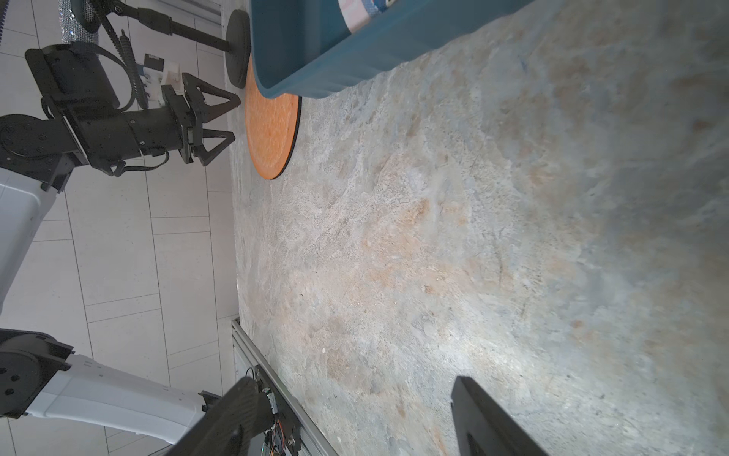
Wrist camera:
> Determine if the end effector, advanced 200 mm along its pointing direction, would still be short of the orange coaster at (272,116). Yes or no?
yes
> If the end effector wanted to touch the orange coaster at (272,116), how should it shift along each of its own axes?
0.134 m to the left, 0.071 m up, 0.379 m forward
